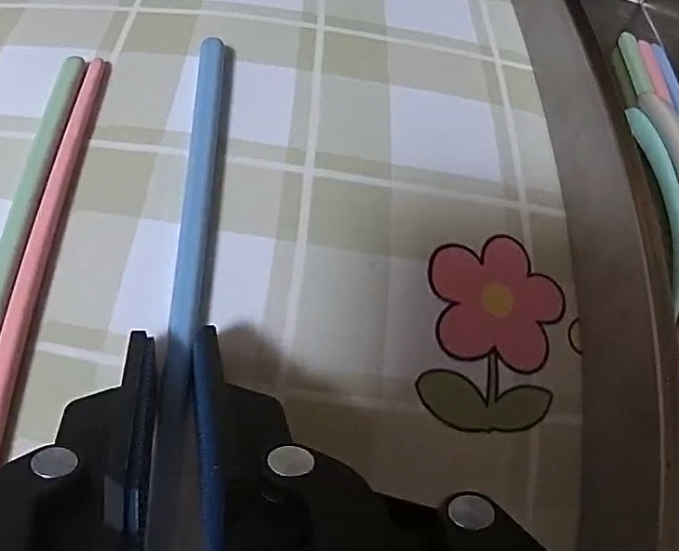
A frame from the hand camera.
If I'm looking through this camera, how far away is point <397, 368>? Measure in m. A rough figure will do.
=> The camera is separated from point <397, 368> by 0.14 meters.
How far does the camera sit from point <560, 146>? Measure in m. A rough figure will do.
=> Along the camera's viewing axis, point <560, 146> is 0.17 meters out.
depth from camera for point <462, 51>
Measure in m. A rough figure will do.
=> Seen from the camera, point <462, 51> lies at a depth of 0.19 meters.
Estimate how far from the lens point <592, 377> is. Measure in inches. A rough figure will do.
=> From where the picture was taken, point <592, 377> is about 6 inches away.
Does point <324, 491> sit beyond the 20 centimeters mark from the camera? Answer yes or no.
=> No
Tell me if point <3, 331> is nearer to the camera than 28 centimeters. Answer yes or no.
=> Yes
